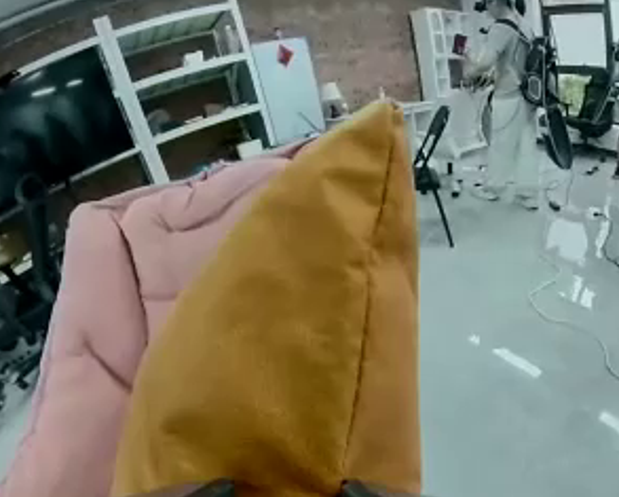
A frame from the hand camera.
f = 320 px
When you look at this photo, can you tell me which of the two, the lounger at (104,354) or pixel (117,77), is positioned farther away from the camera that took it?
Pixel (117,77)
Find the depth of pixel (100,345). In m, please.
0.511 metres
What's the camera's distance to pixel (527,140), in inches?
87.7 inches
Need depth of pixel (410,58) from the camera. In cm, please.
398.8 centimetres
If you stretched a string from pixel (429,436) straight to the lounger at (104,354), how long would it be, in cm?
95.5 centimetres
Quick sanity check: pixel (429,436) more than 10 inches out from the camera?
Yes
